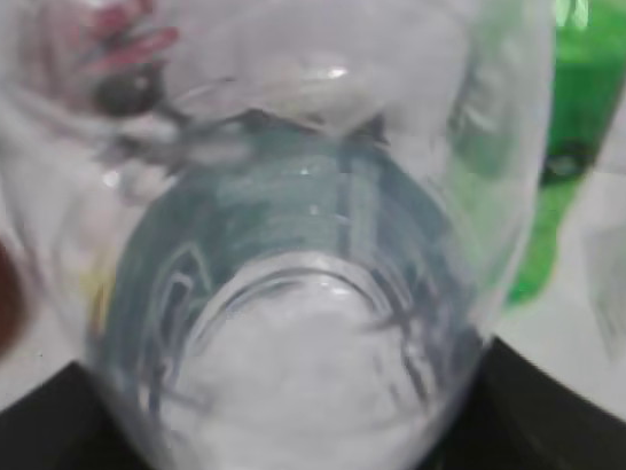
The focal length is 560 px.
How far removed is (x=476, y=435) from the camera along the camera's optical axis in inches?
3.18

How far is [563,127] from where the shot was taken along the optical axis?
0.247 m

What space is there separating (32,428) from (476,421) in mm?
58

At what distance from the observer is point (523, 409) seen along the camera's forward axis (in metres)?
0.075

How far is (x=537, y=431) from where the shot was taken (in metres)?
0.069

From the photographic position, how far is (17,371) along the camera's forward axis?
0.317m

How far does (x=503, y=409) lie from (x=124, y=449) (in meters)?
0.053

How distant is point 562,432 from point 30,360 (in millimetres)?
320

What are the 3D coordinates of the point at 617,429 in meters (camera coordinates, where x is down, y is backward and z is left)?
(0.023, -0.070, -0.037)

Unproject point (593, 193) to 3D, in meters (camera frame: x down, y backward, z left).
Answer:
(-0.028, -0.372, -0.183)

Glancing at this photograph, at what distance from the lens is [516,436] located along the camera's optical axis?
0.069 m

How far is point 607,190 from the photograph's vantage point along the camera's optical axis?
1.223 ft

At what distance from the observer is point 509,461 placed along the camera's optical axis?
0.069 m

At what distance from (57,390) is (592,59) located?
22.3 cm

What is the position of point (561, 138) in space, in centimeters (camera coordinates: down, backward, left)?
(-4.3, -25.1, -11.0)

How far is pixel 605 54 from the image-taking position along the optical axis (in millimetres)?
222
